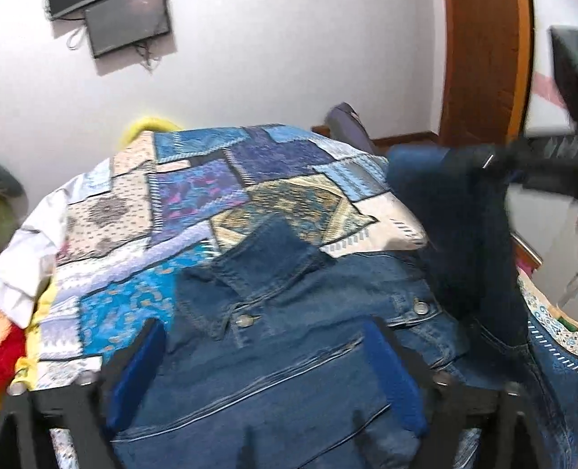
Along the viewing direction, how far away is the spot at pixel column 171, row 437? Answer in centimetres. 22.4 cm
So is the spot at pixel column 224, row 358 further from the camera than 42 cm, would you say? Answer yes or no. no
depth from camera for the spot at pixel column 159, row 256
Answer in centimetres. 40.2 cm
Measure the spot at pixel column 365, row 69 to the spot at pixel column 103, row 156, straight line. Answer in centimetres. 166.5 cm
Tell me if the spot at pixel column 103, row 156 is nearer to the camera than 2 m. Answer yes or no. yes
